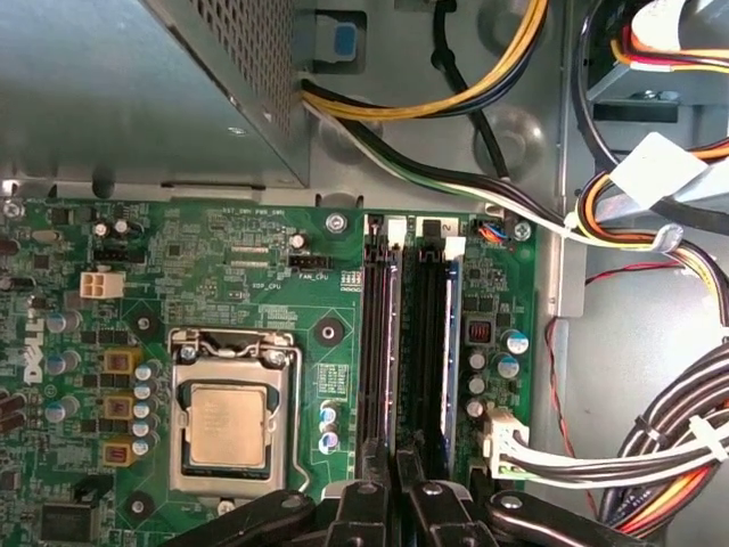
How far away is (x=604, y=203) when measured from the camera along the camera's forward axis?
14.8 cm

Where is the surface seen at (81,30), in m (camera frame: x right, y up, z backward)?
(-0.041, 0.036, -0.065)

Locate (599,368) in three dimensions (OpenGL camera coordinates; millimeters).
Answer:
(101, -38, -191)

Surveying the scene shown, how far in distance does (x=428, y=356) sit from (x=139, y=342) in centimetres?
11.6

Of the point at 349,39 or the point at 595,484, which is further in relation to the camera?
the point at 349,39

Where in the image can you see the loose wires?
(638, 457)

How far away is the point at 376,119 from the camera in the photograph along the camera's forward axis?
0.152 m

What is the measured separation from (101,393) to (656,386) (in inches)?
9.14

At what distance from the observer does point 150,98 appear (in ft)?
0.301

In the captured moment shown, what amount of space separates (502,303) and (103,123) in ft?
0.475

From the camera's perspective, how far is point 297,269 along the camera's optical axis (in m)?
0.178

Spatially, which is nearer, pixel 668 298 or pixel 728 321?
pixel 728 321

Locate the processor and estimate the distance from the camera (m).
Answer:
(234, 425), 0.176 m

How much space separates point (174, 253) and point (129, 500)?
0.337 ft

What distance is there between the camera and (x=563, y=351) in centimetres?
18.9

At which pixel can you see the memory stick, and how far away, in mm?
(386, 343), 163 mm

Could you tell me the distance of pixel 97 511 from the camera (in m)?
0.183

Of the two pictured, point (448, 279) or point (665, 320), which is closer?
point (448, 279)

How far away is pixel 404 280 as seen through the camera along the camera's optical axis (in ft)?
0.558

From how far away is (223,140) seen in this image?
0.122 m
